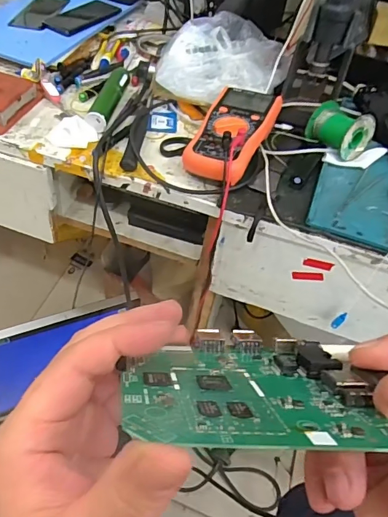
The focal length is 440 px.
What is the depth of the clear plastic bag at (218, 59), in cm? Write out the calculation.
Edges: (159, 59), (276, 59)
Real size ~ 18.9 cm
Size in pixels = 276 - 159 = 117 px
Distance = focal length * real size / size in pixels = 440 * 18.9 / 117 = 71.1 cm
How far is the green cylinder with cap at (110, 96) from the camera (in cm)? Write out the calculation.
Edges: (125, 69), (93, 126)
Real size ~ 10.4 cm
Size in pixels = sqrt((125 - 93)**2 + (126 - 69)**2) = 65 px
Distance = focal length * real size / size in pixels = 440 * 10.4 / 65 = 70.4 cm
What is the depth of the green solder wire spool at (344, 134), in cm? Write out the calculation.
Edges: (314, 111), (367, 144)
Real size ~ 8.8 cm
Size in pixels = sqrt((367 - 314)**2 + (144 - 111)**2) = 62 px
Distance = focal length * real size / size in pixels = 440 * 8.8 / 62 = 62.5 cm
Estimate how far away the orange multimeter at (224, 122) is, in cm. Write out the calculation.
Edges: (257, 92), (203, 178)
Real size ~ 14.1 cm
Size in pixels = sqrt((257 - 203)**2 + (178 - 92)**2) = 102 px
Distance = focal length * real size / size in pixels = 440 * 14.1 / 102 = 60.8 cm
